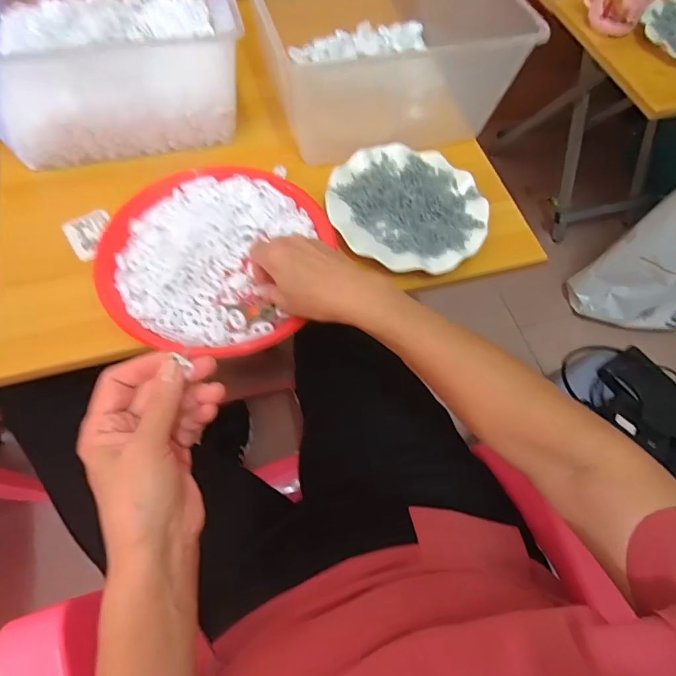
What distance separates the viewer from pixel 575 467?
0.308 m

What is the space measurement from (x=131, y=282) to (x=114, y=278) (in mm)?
22

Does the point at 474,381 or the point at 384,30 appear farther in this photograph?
the point at 384,30

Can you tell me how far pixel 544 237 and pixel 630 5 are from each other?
1.830 feet

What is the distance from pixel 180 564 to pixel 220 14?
0.665 metres

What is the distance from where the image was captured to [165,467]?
10.48 inches

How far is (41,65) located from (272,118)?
268 mm

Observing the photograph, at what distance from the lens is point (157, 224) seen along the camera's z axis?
0.477 m

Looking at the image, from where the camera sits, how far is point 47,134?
18.97 inches

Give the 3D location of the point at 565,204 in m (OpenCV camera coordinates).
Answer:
(0.548, -0.321, 1.080)

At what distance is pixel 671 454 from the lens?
575 millimetres

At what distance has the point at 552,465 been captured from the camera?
1.035 feet

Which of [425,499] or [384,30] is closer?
[425,499]

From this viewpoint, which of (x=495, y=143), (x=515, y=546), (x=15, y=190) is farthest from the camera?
(x=495, y=143)

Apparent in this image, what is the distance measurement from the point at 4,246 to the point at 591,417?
0.579m

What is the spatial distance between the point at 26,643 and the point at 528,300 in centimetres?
113.8

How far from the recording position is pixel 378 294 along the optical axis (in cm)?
35.8

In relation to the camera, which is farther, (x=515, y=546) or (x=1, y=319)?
(x=1, y=319)

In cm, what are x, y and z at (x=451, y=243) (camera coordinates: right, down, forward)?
(12.5, -10.4, 49.4)

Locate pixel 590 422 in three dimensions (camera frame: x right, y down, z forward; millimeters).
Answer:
(179, 60, 318)

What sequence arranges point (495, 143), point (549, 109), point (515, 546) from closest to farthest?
point (515, 546) < point (549, 109) < point (495, 143)

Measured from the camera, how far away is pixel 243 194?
507 mm

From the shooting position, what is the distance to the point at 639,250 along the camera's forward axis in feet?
2.918
